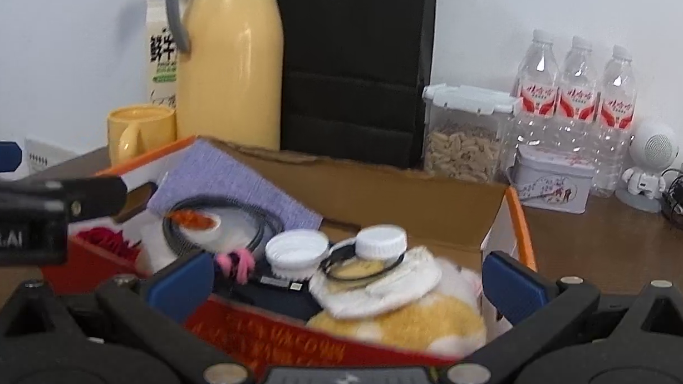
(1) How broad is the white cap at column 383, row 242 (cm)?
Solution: 3.0 cm.
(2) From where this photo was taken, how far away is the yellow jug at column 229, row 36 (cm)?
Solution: 45.5 cm.
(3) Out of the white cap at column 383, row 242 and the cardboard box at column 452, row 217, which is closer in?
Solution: The white cap.
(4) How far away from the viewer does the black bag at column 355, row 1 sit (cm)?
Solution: 53.5 cm.
